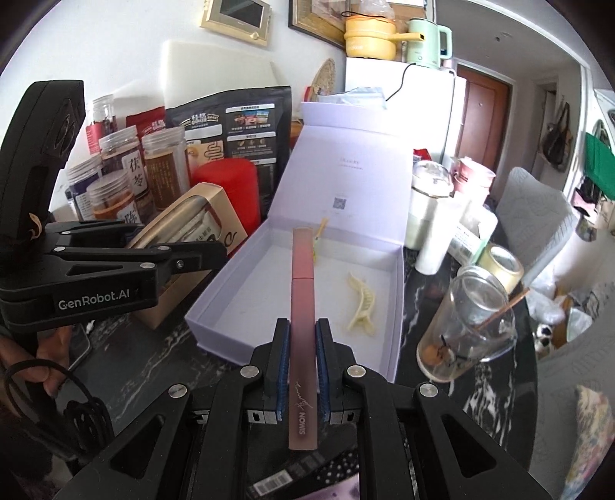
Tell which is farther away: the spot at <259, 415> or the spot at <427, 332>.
The spot at <427, 332>
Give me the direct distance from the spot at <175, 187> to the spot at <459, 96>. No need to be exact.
101 centimetres
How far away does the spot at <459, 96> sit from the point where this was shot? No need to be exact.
60 centimetres
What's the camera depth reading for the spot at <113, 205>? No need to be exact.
20 centimetres
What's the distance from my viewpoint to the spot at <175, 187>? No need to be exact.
25 centimetres
